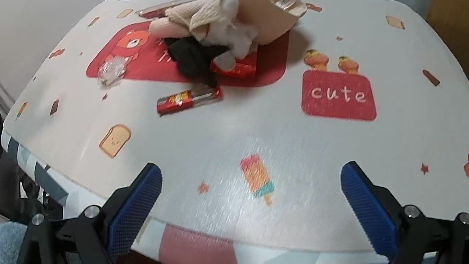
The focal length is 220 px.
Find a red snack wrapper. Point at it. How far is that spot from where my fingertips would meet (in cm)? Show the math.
Where the fingertips would meet: pixel (254, 164), depth: about 12.9 cm
Red snack wrapper: pixel (189, 101), depth: about 26.4 cm
Ahead = object depth - fingertip depth = 26.4 - 12.9 = 13.5 cm
Right of the fingertips: about -7.7 cm
Down from the fingertips: about -3.9 cm
Straight-line distance = sqrt(ahead^2 + right^2 + down^2) = sqrt(13.5^2 + (-7.7)^2 + (-3.9)^2) = 16.0 cm
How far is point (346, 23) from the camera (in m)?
0.370
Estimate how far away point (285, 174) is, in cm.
20.5
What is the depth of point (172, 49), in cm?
27.9
